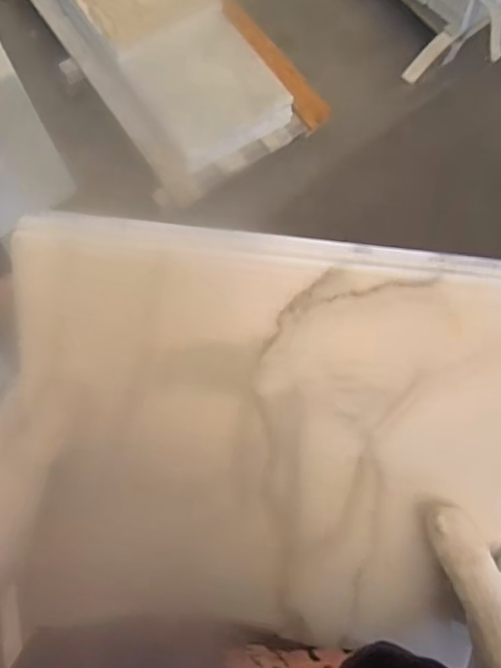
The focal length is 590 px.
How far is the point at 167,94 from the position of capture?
4.624 feet

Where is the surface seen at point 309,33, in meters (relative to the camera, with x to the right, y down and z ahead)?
(0.202, -1.033, 1.952)

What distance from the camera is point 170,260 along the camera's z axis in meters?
0.328

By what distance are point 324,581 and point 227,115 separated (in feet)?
4.013

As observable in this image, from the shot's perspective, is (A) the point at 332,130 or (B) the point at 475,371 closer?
(B) the point at 475,371

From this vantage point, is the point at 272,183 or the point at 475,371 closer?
the point at 475,371

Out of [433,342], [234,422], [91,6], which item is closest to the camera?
[433,342]

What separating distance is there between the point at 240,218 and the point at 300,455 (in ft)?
6.311

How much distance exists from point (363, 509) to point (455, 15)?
1555mm

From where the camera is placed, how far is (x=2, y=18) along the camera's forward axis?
1.570 metres

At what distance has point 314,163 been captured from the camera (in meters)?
2.137

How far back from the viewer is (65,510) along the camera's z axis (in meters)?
0.380

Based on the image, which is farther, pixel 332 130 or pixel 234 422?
pixel 332 130

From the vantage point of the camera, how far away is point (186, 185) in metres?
1.461

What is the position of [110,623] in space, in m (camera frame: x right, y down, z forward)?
(-0.091, 0.186, 0.394)

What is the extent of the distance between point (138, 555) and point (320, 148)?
1928mm

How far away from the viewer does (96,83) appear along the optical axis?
1465 mm

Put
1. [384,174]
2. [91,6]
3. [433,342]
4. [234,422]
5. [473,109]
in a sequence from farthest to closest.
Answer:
[384,174] > [473,109] > [91,6] > [234,422] > [433,342]

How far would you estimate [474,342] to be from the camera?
327 millimetres

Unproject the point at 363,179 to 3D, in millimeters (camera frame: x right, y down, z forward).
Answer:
(414, -573, 2157)

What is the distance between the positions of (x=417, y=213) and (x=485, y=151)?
0.327m

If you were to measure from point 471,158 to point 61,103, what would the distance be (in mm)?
1348

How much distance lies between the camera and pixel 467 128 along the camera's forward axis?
193.4 centimetres
